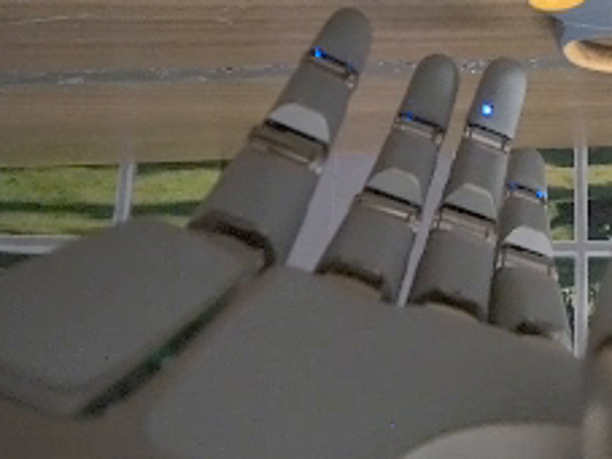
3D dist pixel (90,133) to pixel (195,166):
136 mm.
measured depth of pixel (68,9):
237 mm.
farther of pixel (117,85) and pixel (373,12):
Pixel (117,85).
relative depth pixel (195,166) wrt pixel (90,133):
129 mm.
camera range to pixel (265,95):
345 mm.
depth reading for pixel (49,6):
235 mm.
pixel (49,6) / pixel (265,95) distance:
125 mm.
